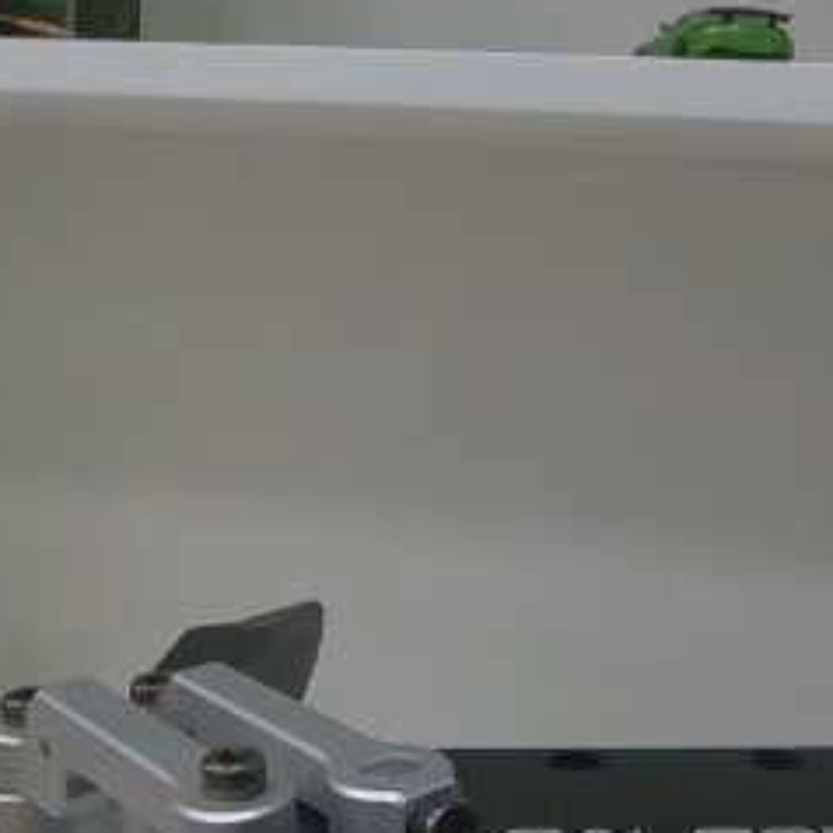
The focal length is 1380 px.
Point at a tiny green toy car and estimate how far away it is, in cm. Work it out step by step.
Pixel: (715, 33)
Edge pixels: (660, 31), (789, 36)
Size in pixels = sqrt((789 - 660)^2 + (36 - 31)^2) = 129 px
Real size: about 4.5 cm
Distance from the camera = focal length * real size / size in pixels = 1380 * 4.5 / 129 = 48.1 cm
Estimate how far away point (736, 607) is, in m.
0.659
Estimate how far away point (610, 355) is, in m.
0.665
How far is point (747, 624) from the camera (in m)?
0.658
